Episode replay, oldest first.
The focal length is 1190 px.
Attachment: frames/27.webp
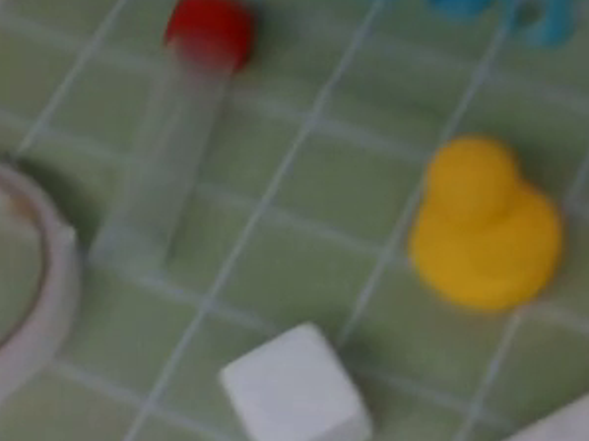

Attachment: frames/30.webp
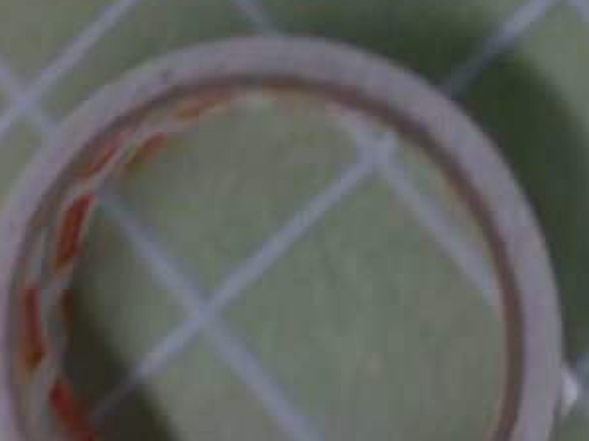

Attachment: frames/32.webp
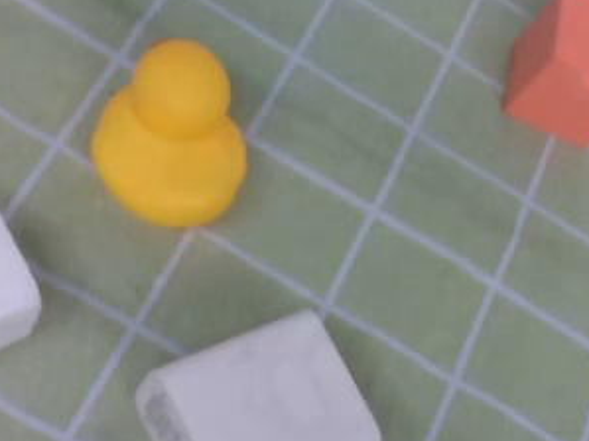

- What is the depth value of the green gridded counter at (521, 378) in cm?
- About 38.8 cm
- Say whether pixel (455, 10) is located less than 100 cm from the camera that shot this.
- Yes
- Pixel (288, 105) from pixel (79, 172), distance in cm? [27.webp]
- About 7.9 cm
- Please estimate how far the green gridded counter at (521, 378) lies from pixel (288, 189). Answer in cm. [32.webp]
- About 9.8 cm
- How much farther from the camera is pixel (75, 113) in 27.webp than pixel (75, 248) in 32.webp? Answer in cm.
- 9.5 cm
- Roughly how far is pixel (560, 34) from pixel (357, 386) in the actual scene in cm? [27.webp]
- About 14.7 cm
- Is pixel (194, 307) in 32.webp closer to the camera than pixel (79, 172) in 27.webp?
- Yes
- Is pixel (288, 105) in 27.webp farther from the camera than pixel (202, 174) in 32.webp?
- Yes
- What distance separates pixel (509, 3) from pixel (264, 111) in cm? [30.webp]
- About 4.5 cm
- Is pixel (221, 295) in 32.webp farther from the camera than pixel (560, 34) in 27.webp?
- No
